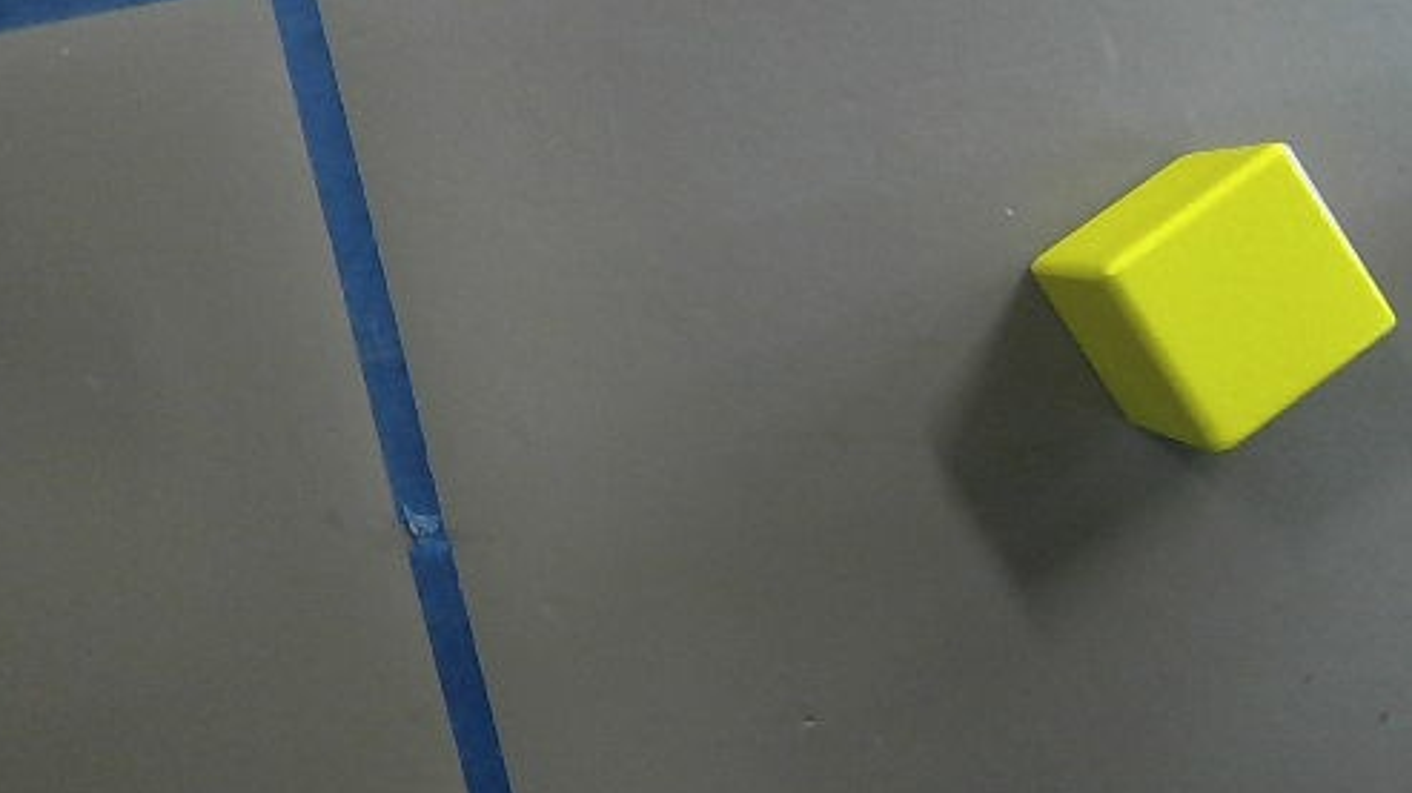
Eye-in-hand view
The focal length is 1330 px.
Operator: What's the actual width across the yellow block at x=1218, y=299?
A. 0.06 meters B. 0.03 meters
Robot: A
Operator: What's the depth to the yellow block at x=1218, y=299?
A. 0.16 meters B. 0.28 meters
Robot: B
